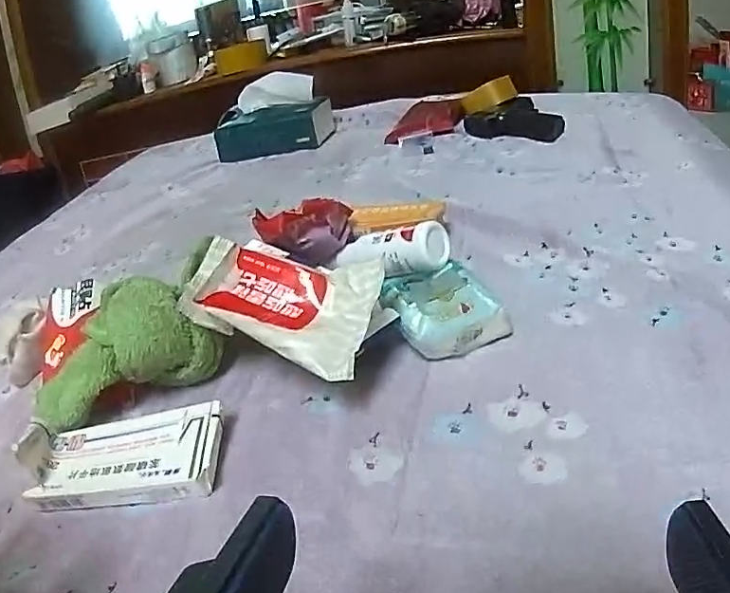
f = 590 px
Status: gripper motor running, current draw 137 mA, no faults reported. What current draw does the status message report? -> 137 mA
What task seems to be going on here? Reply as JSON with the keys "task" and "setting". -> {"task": "picking up or sorting assorted household items with a gripper", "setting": "a surface covered with a floral sheet"}
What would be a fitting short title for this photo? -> Household clutter on a floral sheet
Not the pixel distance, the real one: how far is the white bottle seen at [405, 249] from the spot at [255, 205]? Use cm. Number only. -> 28.7
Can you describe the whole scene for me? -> A pale purple sheet with a flower pattern is covered with assorted items, including a green plush-looking object, a white carton, several packets, a white bottle and a tissue box. Two dark gripper tips show at the bottom edge. Behind the sheet is a wooden piece of furniture crowded with small things.
